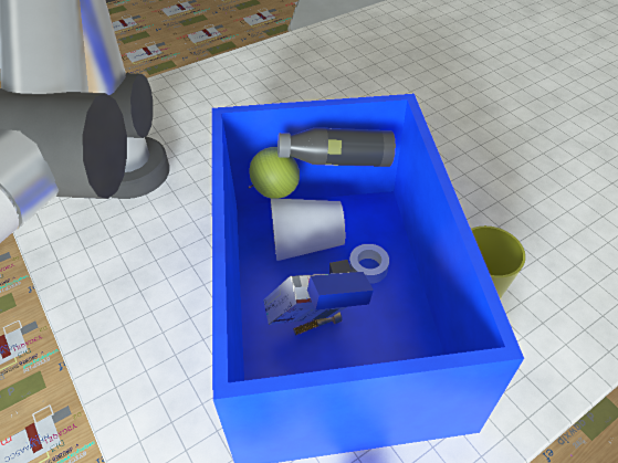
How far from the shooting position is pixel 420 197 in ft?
2.21

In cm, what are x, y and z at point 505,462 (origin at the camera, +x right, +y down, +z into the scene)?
(20.6, 24.1, 56.3)

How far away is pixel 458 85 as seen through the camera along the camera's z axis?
1.00 meters

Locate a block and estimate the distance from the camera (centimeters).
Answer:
(339, 290), 55.1 centimeters

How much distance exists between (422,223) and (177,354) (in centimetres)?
33.6

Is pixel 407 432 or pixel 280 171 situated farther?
pixel 280 171

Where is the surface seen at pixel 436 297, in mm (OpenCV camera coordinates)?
(154, 80, 652)

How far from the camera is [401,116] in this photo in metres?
0.71

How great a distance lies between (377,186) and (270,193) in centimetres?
18.9

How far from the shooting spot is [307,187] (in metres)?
0.79

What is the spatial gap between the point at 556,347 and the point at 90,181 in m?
0.55

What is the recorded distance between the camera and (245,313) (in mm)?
682

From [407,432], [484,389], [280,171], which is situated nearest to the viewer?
[484,389]

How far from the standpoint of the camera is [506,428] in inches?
23.09

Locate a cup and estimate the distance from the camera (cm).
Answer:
(306, 225), 68.4 cm

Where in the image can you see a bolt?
(316, 324)

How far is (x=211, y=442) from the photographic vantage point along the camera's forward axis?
584mm

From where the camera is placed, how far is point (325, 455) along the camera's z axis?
22.53 inches

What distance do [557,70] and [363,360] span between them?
74.0 cm
